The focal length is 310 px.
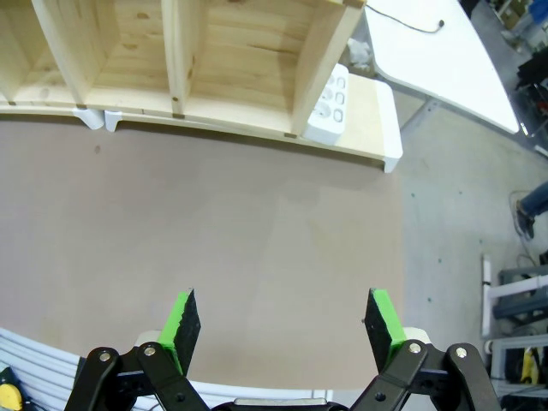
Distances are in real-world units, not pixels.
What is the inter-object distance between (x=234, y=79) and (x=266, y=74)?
0.204 ft

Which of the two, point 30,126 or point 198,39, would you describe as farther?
point 30,126

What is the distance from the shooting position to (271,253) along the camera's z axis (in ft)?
1.64

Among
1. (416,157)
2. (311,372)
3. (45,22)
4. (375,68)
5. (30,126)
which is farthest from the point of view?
(416,157)

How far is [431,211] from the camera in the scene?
170.8cm

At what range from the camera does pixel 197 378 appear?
41.0 cm

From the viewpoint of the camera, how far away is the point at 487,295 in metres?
1.57

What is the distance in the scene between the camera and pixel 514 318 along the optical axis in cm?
156.7

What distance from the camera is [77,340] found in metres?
0.39

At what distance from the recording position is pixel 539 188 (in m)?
1.72

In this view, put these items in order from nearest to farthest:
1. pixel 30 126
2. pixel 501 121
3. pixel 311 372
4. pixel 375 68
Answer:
pixel 311 372
pixel 30 126
pixel 375 68
pixel 501 121

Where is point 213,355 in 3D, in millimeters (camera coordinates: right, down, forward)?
(-91, 215, 427)

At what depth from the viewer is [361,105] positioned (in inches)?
22.67

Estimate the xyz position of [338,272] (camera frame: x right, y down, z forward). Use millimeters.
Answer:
(109, 102, 509)

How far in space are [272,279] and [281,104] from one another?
0.29 metres

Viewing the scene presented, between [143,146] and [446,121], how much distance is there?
2.23 m

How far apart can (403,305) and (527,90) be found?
357.2cm

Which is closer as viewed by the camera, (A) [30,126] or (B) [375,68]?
(A) [30,126]

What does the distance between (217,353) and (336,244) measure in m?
0.27

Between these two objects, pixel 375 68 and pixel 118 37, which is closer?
pixel 118 37

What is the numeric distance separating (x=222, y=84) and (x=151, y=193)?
22.3 cm

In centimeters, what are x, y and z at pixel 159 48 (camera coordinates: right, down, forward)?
(-21.8, -31.3, 50.8)

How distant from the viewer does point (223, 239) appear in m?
0.49
